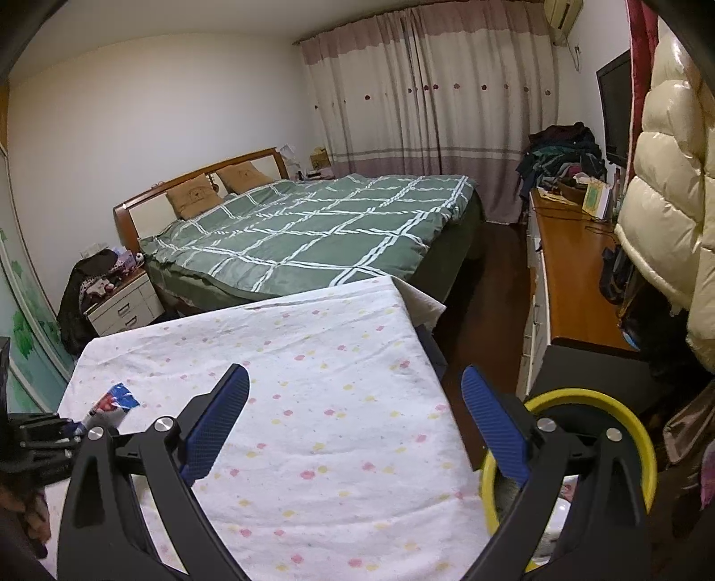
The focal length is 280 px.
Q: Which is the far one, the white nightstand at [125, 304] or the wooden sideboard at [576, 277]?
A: white nightstand
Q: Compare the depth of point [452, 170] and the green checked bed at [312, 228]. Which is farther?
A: point [452, 170]
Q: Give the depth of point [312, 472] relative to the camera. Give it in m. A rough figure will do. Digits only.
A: 0.2
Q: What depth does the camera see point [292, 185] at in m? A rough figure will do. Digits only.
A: 2.5
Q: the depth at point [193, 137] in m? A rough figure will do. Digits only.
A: 1.9
